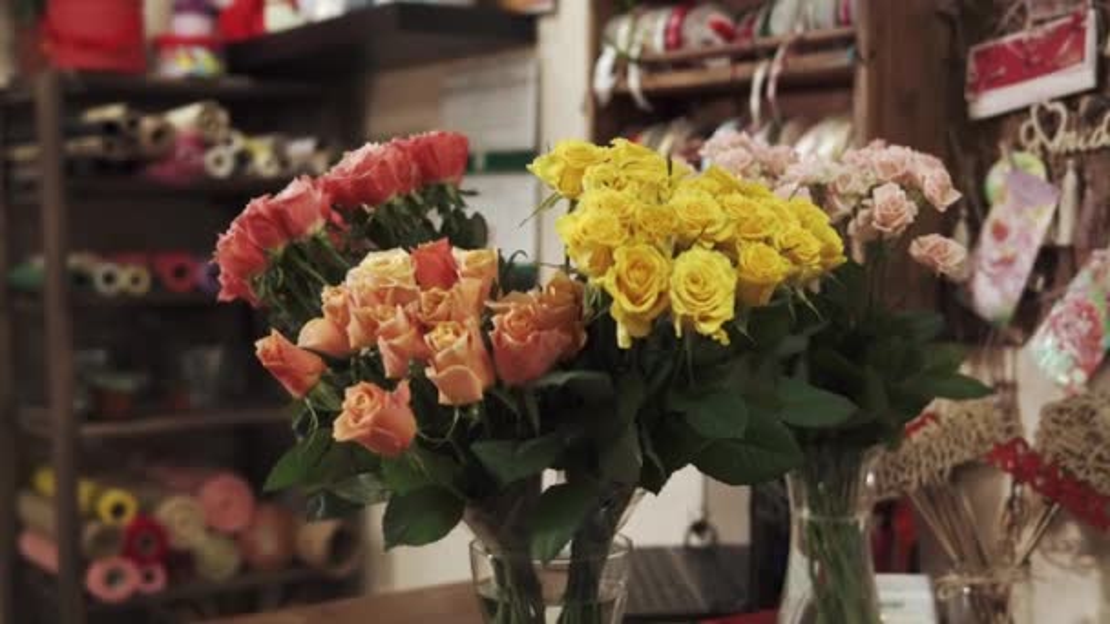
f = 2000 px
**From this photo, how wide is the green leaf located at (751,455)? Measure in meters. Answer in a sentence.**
A grasp on the green leaf located at (751,455) requires a jaw opening of about 0.058m.

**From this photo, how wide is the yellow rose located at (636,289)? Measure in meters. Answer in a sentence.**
A grasp on the yellow rose located at (636,289) requires a jaw opening of about 0.050m.

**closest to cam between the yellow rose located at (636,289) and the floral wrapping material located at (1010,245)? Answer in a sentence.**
Between the yellow rose located at (636,289) and the floral wrapping material located at (1010,245), the one closer to the camera is the yellow rose.

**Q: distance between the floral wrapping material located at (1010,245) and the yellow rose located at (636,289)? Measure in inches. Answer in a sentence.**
The distance of the floral wrapping material located at (1010,245) from the yellow rose located at (636,289) is about 33.8in.

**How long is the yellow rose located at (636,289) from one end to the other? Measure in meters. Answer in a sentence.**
Based on the photo, the length of the yellow rose located at (636,289) is estimated at 0.082m.

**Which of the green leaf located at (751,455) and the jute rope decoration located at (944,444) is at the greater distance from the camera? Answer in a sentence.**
Comparing the jute rope decoration located at (944,444) and the green leaf located at (751,455), the more distant object is the jute rope decoration.

